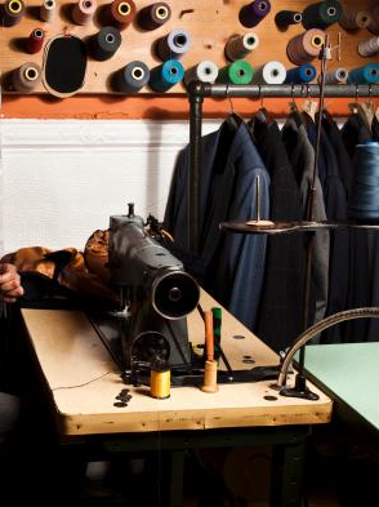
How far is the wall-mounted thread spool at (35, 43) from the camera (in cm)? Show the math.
Opposite edges: (39, 28), (31, 54)
Physical span ~ 9.6 cm
Apparent span = sqrt((39 - 31)**2 + (54 - 28)**2) = 27 px
Focal length ~ 760 px
Distance from the camera = focal length * physical span / apparent span = 760 * 9.6 / 27 = 270.2 cm
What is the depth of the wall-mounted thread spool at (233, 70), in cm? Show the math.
Opposite edges: (218, 74), (253, 74)
Physical span ~ 13.2 cm
Apparent span = 253 - 218 = 35 px
Distance from the camera = focal length * physical span / apparent span = 760 * 13.2 / 35 = 286.6 cm
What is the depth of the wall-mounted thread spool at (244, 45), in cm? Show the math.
Opposite edges: (224, 45), (258, 45)
Physical span ~ 12.6 cm
Apparent span = 258 - 224 = 34 px
Distance from the camera = focal length * physical span / apparent span = 760 * 12.6 / 34 = 281.6 cm
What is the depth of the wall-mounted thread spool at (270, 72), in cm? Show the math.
Opposite edges: (255, 73), (286, 73)
Physical span ~ 11.9 cm
Apparent span = 286 - 255 = 31 px
Distance from the camera = focal length * physical span / apparent span = 760 * 11.9 / 31 = 291.7 cm
